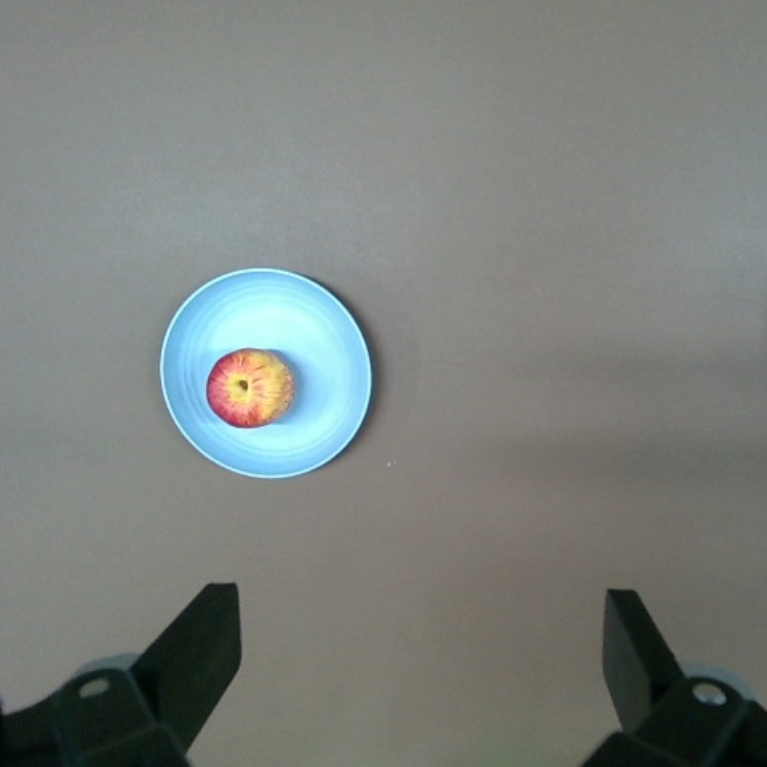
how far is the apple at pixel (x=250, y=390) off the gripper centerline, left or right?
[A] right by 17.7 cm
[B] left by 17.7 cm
B
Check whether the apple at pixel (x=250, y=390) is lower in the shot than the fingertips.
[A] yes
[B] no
B
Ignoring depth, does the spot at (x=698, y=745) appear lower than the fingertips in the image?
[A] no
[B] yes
B
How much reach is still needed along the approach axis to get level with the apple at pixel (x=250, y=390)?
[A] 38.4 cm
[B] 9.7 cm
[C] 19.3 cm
A
